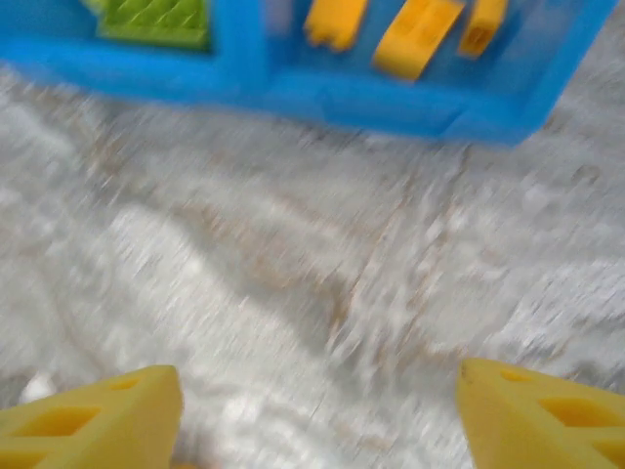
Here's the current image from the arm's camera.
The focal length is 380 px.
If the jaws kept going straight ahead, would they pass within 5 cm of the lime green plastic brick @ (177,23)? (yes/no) No.
